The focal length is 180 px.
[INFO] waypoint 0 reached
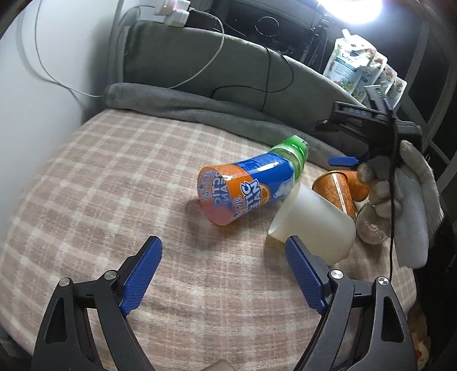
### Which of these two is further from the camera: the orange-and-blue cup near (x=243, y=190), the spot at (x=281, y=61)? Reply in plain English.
In this photo, of the orange-and-blue cup near (x=243, y=190) and the spot at (x=281, y=61), the more distant one is the spot at (x=281, y=61).

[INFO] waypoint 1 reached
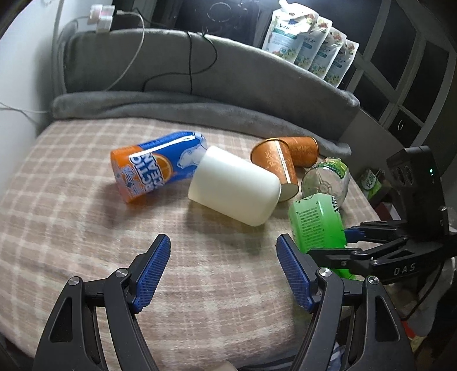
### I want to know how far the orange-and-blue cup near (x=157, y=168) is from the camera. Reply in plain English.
The depth of the orange-and-blue cup near (x=157, y=168) is 0.19 meters.

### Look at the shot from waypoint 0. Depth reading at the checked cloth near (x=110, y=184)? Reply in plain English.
The checked cloth near (x=110, y=184) sits 0.19 meters from the camera.

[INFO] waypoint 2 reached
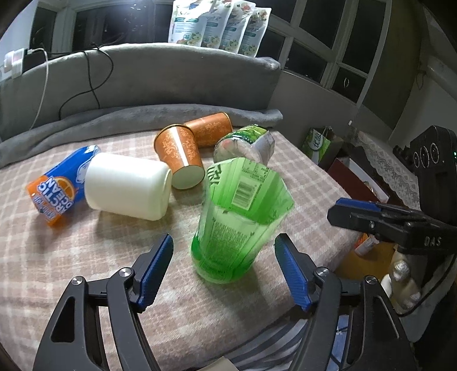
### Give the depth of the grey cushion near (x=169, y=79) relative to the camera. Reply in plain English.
The picture puts the grey cushion near (x=169, y=79) at a depth of 0.35 meters.

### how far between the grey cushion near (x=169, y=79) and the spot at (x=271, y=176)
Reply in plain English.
The straight-line distance between the grey cushion near (x=169, y=79) and the spot at (x=271, y=176) is 0.37 meters.

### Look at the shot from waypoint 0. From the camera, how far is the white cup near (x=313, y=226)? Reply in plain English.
From the lens, the white cup near (x=313, y=226) is about 0.18 meters away.

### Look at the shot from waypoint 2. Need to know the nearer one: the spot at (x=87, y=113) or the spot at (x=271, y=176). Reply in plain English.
Of the spot at (x=87, y=113) and the spot at (x=271, y=176), the one in front from the camera's view is the spot at (x=271, y=176).

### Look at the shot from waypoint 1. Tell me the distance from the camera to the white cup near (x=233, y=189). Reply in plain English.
The distance from the camera to the white cup near (x=233, y=189) is 0.19 meters.

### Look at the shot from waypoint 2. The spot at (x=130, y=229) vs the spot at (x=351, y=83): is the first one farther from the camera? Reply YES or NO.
NO

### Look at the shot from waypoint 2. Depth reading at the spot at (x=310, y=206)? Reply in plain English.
Measured from the camera, the spot at (x=310, y=206) is 0.30 meters away.

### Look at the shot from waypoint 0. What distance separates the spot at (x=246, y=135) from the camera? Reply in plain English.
The camera's distance to the spot at (x=246, y=135) comes out to 0.37 meters.

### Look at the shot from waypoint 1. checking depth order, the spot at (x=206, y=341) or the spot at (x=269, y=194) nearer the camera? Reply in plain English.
Between the spot at (x=206, y=341) and the spot at (x=269, y=194), the one closer to the camera is the spot at (x=206, y=341).

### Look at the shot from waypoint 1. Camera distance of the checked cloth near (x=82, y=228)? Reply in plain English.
Along the camera's viewing axis, the checked cloth near (x=82, y=228) is 0.15 meters out.

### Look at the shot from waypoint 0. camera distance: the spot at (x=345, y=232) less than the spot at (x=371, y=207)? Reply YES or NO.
YES

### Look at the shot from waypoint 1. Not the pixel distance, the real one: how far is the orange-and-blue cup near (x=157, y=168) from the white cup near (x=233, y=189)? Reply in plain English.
A string stretched from the orange-and-blue cup near (x=157, y=168) to the white cup near (x=233, y=189) would measure 0.09 meters.

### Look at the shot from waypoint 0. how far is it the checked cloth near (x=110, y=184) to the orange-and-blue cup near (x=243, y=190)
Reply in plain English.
Measured in 3D, the distance from the checked cloth near (x=110, y=184) to the orange-and-blue cup near (x=243, y=190) is 0.16 meters.

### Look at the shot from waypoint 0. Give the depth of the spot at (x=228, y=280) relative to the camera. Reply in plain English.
The distance from the camera to the spot at (x=228, y=280) is 0.16 meters.

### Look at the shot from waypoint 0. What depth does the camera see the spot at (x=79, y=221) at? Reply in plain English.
The spot at (x=79, y=221) is at a depth of 0.14 meters.

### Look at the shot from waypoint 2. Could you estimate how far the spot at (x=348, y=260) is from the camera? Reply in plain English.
The camera depth at the spot at (x=348, y=260) is 0.55 meters.

